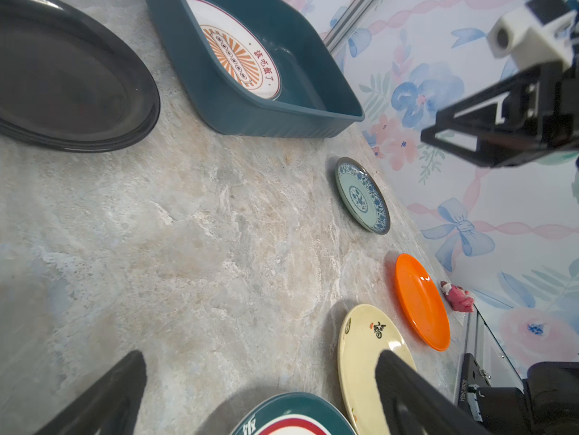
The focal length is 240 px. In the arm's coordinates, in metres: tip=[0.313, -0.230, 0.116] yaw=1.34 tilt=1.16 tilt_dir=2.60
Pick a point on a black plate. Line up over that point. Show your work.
Black plate: at (24, 64)
Where the gripper would land: (177, 375)
Error right in the image ~ -0.162 m
Error up in the image ~ 0.191 m
Image right, in the arm's axes = (cos(yaw), sin(yaw)) = (cos(1.34), sin(1.34)) = (0.229, 0.973)
Image up, in the arm's axes = (-sin(yaw), cos(yaw)) = (-0.973, 0.229)
Move = error right * image right + error up * image up = -0.162 * (0.229, 0.973) + 0.191 * (-0.973, 0.229) = (-0.223, -0.114) m
Target = tip + move = (0.313, -0.230) + (-0.223, -0.114) = (0.090, -0.344) m
Distance to move = sqrt((-0.223)**2 + (-0.114)**2) = 0.250 m
Lined up before the move (within 0.02 m)? 0.250 >= 0.02, so no
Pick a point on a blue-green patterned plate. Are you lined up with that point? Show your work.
Blue-green patterned plate: at (359, 192)
Where the gripper would land: (177, 375)
Error right in the image ~ 0.291 m
Error up in the image ~ 0.288 m
Image right, in the arm's axes = (cos(yaw), sin(yaw)) = (cos(1.34), sin(1.34)) = (0.229, 0.973)
Image up, in the arm's axes = (-sin(yaw), cos(yaw)) = (-0.973, 0.229)
Move = error right * image right + error up * image up = 0.291 * (0.229, 0.973) + 0.288 * (-0.973, 0.229) = (-0.214, 0.349) m
Target = tip + move = (0.313, -0.230) + (-0.214, 0.349) = (0.099, 0.119) m
Distance to move = sqrt((-0.214)**2 + 0.349**2) = 0.409 m
Lined up (within 0.02 m)? 0.409 >= 0.02, so no
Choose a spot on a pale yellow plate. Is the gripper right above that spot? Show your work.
Pale yellow plate: at (369, 334)
Where the gripper would land: (177, 375)
Error right in the image ~ 0.234 m
Error up in the image ~ 0.049 m
Image right, in the arm's axes = (cos(yaw), sin(yaw)) = (cos(1.34), sin(1.34)) = (0.229, 0.973)
Image up, in the arm's axes = (-sin(yaw), cos(yaw)) = (-0.973, 0.229)
Move = error right * image right + error up * image up = 0.234 * (0.229, 0.973) + 0.049 * (-0.973, 0.229) = (0.006, 0.239) m
Target = tip + move = (0.313, -0.230) + (0.006, 0.239) = (0.319, 0.009) m
Distance to move = sqrt(0.006**2 + 0.239**2) = 0.239 m
Lined up (within 0.02 m)? 0.239 >= 0.02, so no
